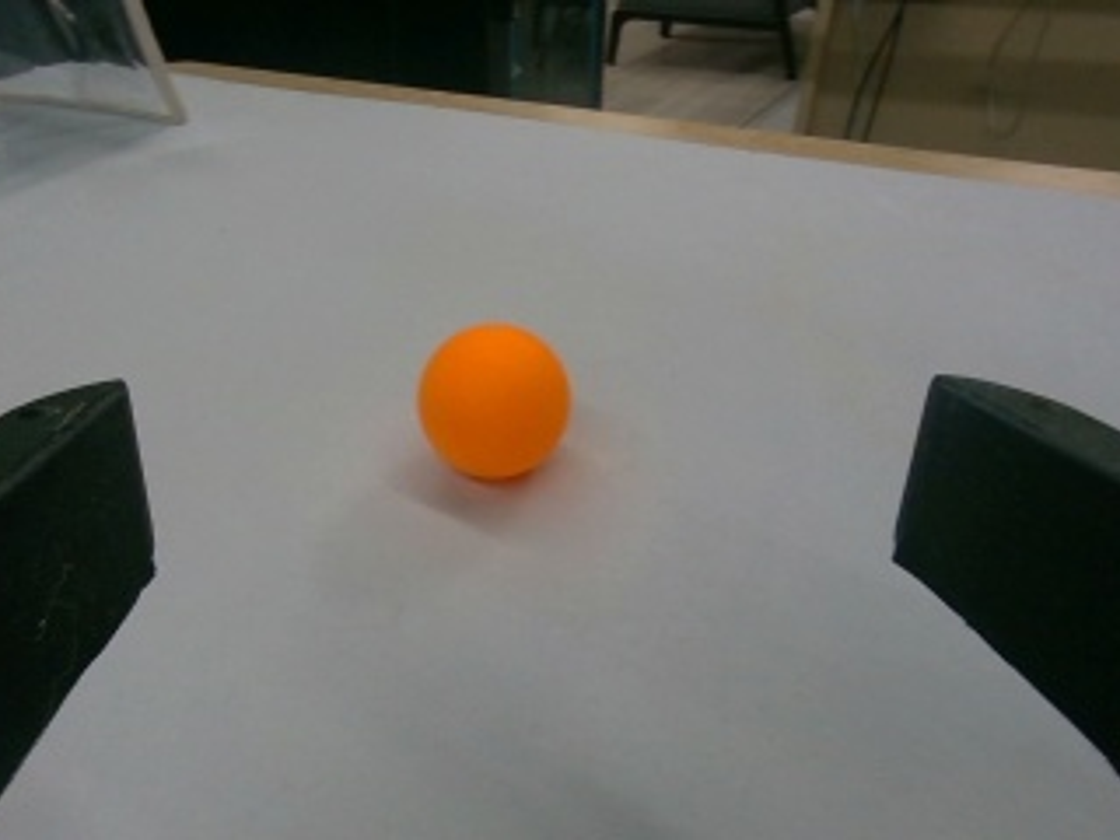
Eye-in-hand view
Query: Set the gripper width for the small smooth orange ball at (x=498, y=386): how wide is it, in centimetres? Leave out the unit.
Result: 3.8
